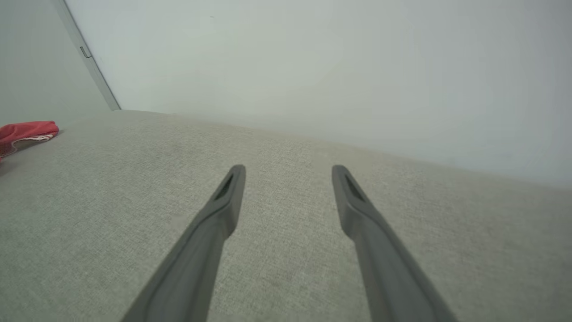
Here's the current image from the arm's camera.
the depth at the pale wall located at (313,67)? Around 42.7 cm
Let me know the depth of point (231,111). Around 58.0 cm
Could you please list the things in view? Two gripper fingers, red cloth, grey speckled surface, pale walls
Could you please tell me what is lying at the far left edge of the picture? It appears to be a piece of red cloth with a bit of white on it.
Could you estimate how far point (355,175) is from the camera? Around 25.3 cm
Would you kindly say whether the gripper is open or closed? Open
